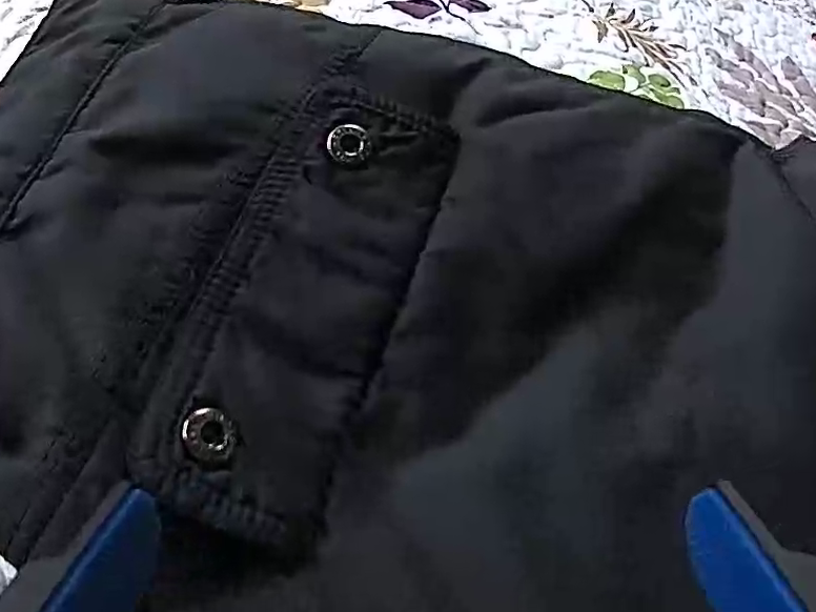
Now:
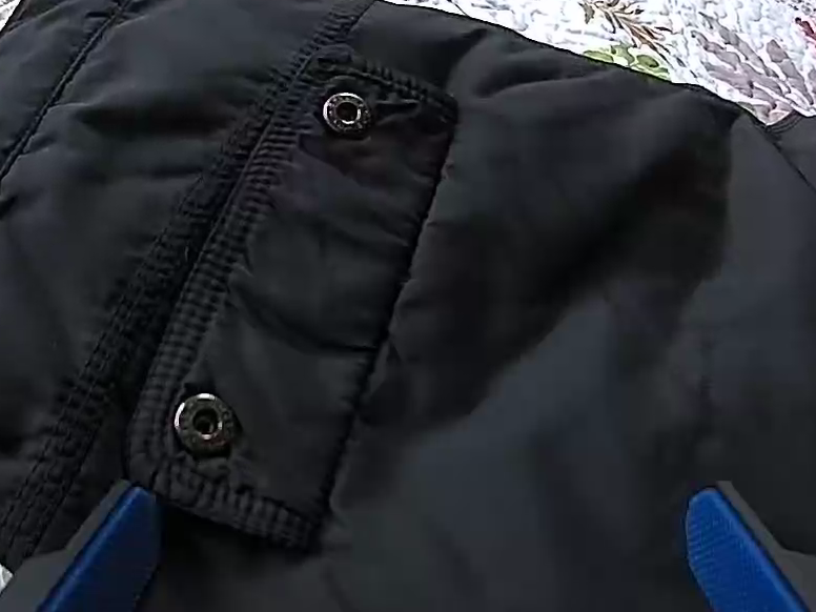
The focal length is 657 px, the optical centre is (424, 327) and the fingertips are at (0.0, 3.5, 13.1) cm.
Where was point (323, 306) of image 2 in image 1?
[320, 330]
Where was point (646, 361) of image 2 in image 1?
[629, 392]
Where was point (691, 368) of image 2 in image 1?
[674, 402]
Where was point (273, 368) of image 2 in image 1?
[273, 387]
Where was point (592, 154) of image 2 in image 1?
[587, 185]
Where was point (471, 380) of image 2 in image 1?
[459, 406]
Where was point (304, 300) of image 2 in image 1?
[303, 323]
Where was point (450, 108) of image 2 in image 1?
[451, 140]
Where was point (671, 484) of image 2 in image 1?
[645, 514]
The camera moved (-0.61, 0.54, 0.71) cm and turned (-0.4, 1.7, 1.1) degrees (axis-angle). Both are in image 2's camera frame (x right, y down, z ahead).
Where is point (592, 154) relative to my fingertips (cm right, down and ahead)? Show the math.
In image 1: (587, 185)
Lens distortion: small
With the camera's turn undone = (587, 185) rotated by (0.4, -1.7, -1.1) degrees = (564, 178)
Parallax in x = 564 - 592 = -28 px
Pixels from centre = 564 - 424 = 140 px
Depth = (focal length × move right - pixels from centre × move ahead) / parallax = (657 × (-0.61) - 140 × 0.71) / (-28) = (-400.77 - 99.4) / (-28) = -500.17 / (-28) = 17.9 cm
Right of the camera ≈ 4.8 cm
Down from the camera ≈ -5.0 cm
From the fingertips = (right, down, depth) - fingertips = (4.8, -5.0, 17.9) - (0.0, 3.5, 13.1) = (4.8, -8.5, 4.8) cm
Between the fingers? no
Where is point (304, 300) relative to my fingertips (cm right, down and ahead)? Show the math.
In image 1: (303, 323)
Lens distortion: small
With the camera's turn undone = (303, 323) rotated by (0.4, -1.7, -1.1) degrees = (283, 321)
Parallax in x = 283 - 304 = -21 px
Pixels from centre = 283 - 424 = -141 px
Depth = (focal length × move right - pixels from centre × move ahead) / parallax = (657 × (-0.61) - (-141) × 0.71) / (-21) = (-400.77 - (-100.11)) / (-21) = -300.66 / (-21) = 14.3 cm
Right of the camera = (x - centre x) × depth / focal length = (304 - 424) × 14.3 / 657 = -2.6 cm
Down from the camera = (y - centre y) × depth / focal length = (300 - 327) × 14.3 / 657 = -0.6 cm
From the fingertips = (right, down, depth) - fingertips = (-2.6, -0.6, 14.3) - (0.0, 3.5, 13.1) = (-2.6, -4.1, 1.2) cm
Between the fingers? no
